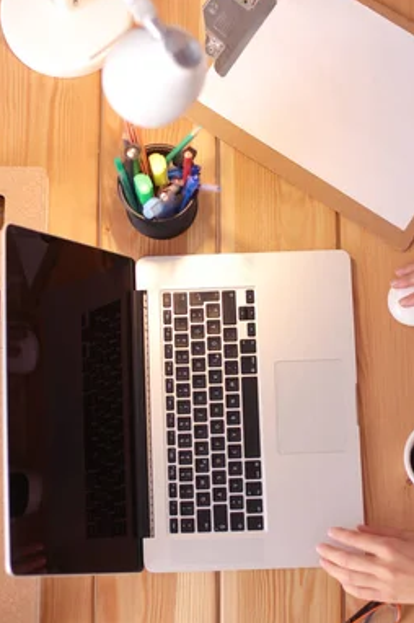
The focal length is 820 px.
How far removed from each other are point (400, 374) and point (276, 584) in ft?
1.04

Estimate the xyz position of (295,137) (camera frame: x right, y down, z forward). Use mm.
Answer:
(120, -234, 1095)

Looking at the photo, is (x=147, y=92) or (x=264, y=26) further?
(x=264, y=26)

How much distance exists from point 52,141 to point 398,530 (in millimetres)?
692

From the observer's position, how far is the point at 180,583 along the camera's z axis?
1.06 metres

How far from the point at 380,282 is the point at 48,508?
20.4 inches

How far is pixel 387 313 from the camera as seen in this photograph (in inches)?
42.7

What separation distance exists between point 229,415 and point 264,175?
0.33 meters

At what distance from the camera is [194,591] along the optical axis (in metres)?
1.06

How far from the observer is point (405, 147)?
109cm

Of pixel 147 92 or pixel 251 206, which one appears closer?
pixel 147 92

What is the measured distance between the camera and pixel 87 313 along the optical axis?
969 mm

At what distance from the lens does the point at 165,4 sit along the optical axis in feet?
3.68

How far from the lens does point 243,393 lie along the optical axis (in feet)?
3.47

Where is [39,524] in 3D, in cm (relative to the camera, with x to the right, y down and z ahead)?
(-18, 23, 88)

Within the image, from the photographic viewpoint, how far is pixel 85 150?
44.2 inches

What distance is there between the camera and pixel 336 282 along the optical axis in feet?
3.54

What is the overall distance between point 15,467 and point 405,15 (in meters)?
0.79

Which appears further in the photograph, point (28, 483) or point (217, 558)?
point (217, 558)

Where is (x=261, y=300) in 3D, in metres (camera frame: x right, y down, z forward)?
(0.07, -0.01, 1.07)

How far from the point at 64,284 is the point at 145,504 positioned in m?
0.30
